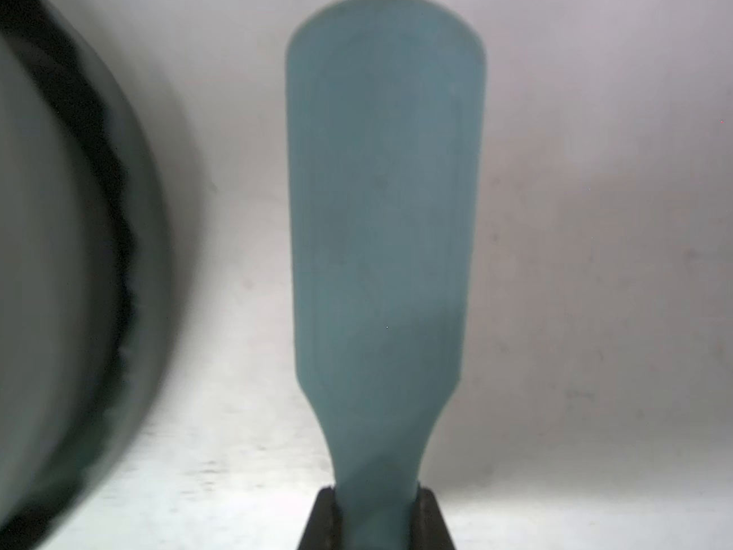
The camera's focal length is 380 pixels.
### Give the depth of pixel (513, 267) relative to the camera.
about 12.7 centimetres

### Check whether the distance from the camera to pixel (655, 461) exceeds 7 centimetres. Reply YES or NO.
YES

### What's the 3D distance pixel (203, 505) to pixel (287, 524)?
about 3.3 centimetres

### For this image, determine the depth of pixel (257, 53).
about 13.8 centimetres

### how far pixel (513, 267) from pixel (519, 112)
about 4.8 centimetres

### What's the distance to pixel (519, 112) from the camera position?
about 12.8 centimetres

### How far is it from pixel (257, 53) over to pixel (655, 461)?
about 18.7 centimetres

### Camera distance of pixel (273, 289)?
about 13.6 centimetres

